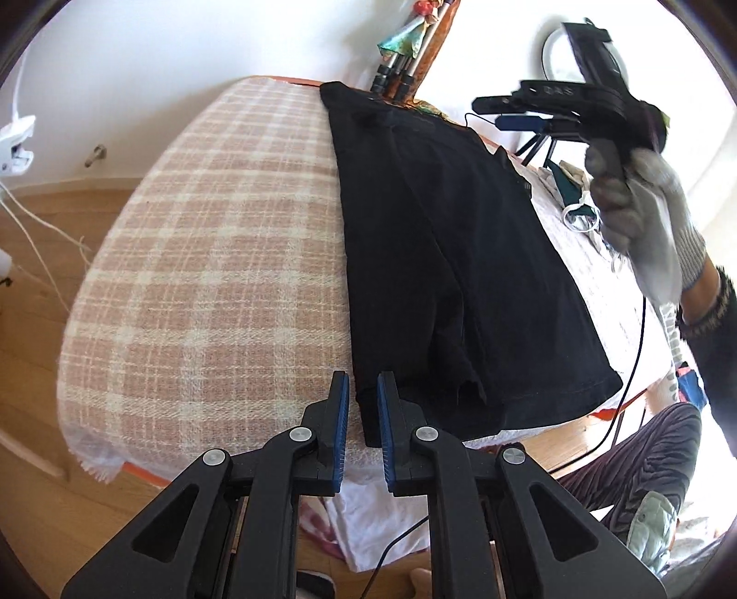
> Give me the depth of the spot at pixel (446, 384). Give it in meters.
About 0.153 meters
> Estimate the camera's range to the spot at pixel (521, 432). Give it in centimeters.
About 16.5 centimeters
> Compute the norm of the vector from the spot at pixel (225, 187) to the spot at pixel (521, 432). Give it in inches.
About 11.6 inches
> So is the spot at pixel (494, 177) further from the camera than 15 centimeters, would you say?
Yes
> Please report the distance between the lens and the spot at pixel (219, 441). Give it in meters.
About 0.112 meters
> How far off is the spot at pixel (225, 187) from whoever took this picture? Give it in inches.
About 7.8 inches
